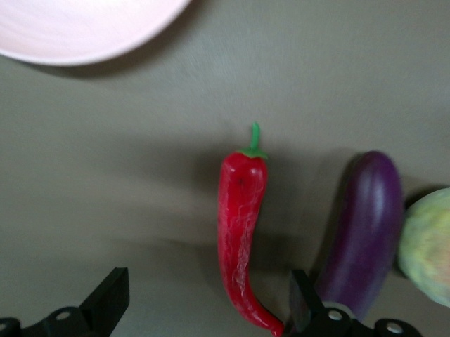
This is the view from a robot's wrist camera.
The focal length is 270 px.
- How far is the pink plate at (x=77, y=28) from the tool's pointing line, up or down, in the wrist camera image in inches? A rough figure will do. Return JSON. Use signs: + is down.
- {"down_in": -6}
- Say the move that gets the fingers lined up with the eggplant. (Unit: inches) A rough figure will do. Return JSON. Use signs: + is right and down.
- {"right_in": 4, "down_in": -1}
- Is the peach inside 8 inches of the manipulator's finger tips? Return JSON.
- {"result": true}
- Say whether the chili is left of the gripper. Return JSON.
- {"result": false}
- how far left or right do the fingers have to go to be in line with the pink plate
(Unit: inches) A rough figure will do. Return JSON. Positive means right.
- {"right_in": -3}
